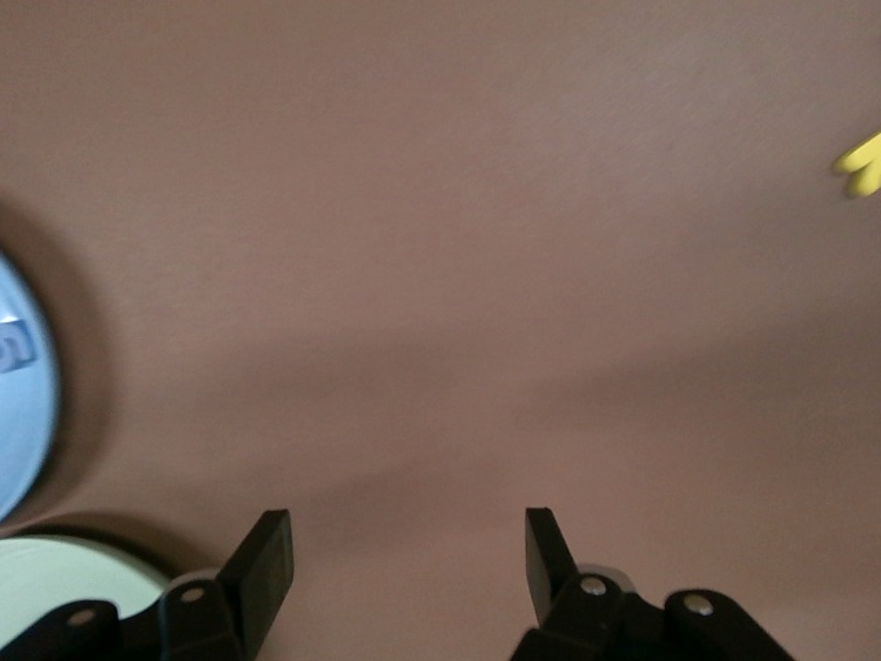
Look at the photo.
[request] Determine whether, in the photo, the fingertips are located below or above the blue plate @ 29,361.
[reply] below
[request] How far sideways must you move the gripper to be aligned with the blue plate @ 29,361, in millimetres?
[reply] 204 millimetres left
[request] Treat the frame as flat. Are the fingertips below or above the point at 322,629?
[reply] above
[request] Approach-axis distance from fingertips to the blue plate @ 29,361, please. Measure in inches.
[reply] 4.6 inches
